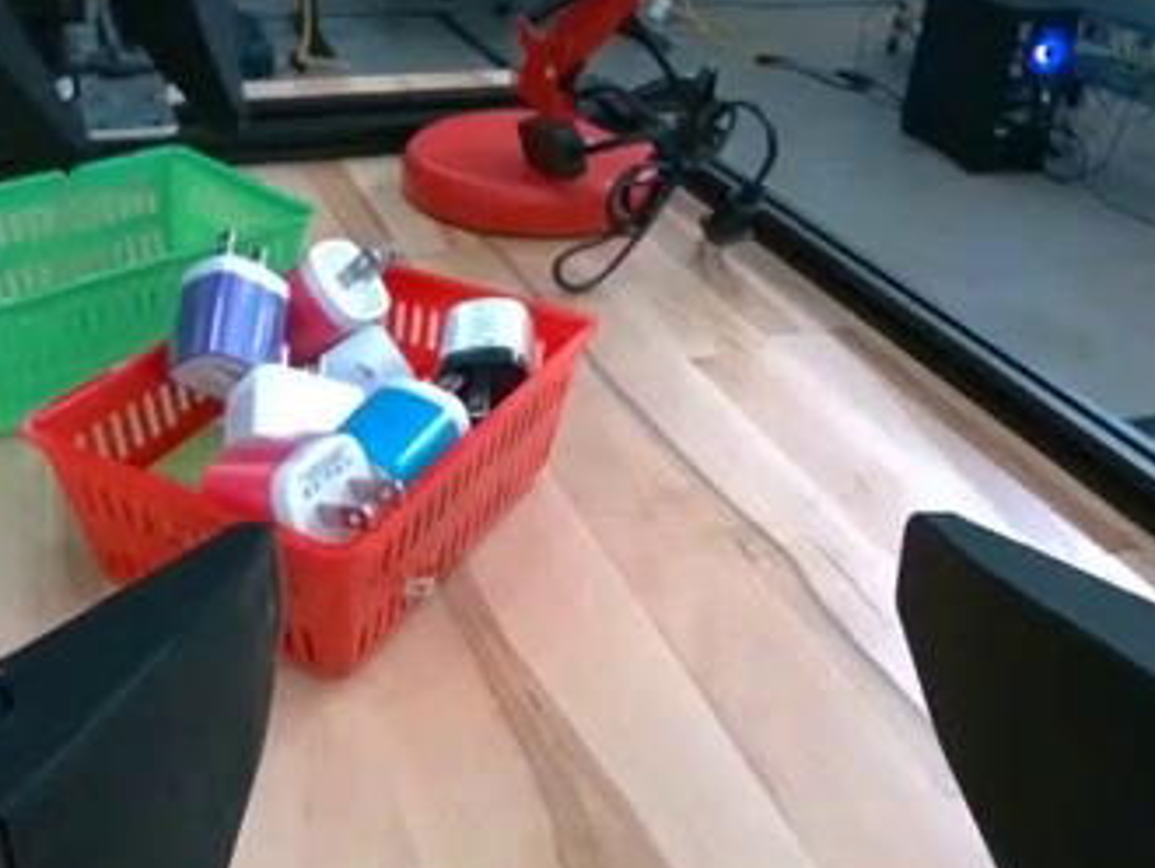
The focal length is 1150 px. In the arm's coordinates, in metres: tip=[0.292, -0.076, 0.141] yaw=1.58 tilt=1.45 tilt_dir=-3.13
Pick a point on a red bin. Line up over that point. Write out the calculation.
Red bin: at (390, 568)
Going straight down, the gripper lands: below the picture
Offset right in the picture ≈ -0.044 m
Offset up in the picture ≈ 0.159 m
Picture right, in the arm's axes = (cos(yaw), sin(yaw)) = (cos(1.58), sin(1.58)) = (-0.009, 1.000)
Picture up, in the arm's axes = (-sin(yaw), cos(yaw)) = (-1.000, -0.009)
Move = offset right × picture right + offset up × picture up = -0.044 × (-0.009, 1.000) + 0.159 × (-1.000, -0.009) = (-0.159, -0.045) m
Goal = tip + move = (0.292, -0.076) + (-0.159, -0.045) = (0.133, -0.121) m
Distance to move = √((-0.159)² + (-0.045)²) = 0.165 m
Lined up already (within 0.02 m)? 0.165 ≥ 0.02, so no
